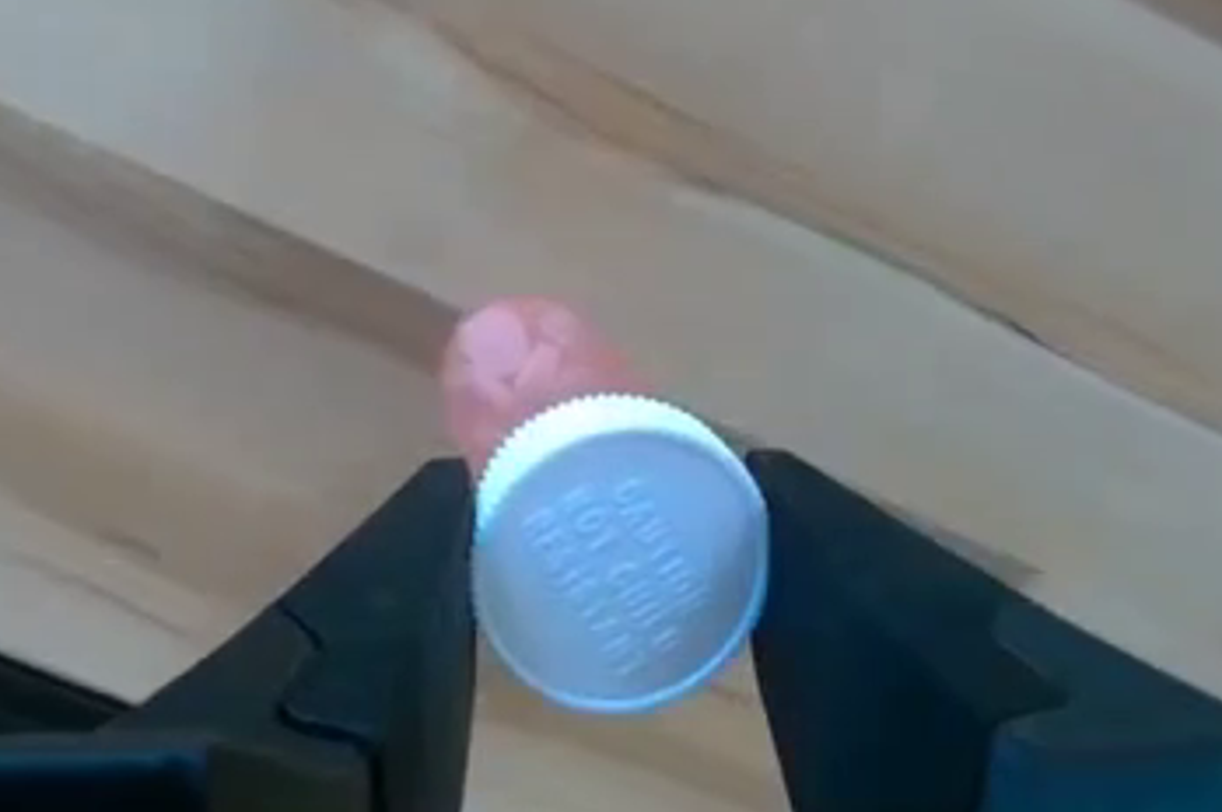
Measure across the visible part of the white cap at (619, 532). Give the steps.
Actual size ≈ 2.7 cm
Opposite edges: (619, 397), (619, 712)
Size in pixels = 712 - 397 = 315 px
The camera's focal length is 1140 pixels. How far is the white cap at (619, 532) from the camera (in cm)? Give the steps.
Distance from the camera = focal length × actual size / size in pixels = 1140 × 2.7 / 315 = 9.8 cm
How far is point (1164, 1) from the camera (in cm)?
17.7
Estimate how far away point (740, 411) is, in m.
0.198
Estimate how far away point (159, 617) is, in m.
0.207
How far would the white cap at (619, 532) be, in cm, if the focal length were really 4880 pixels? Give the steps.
Distance from the camera = focal length × actual size / size in pixels = 4880 × 2.7 / 315 = 41.8 cm
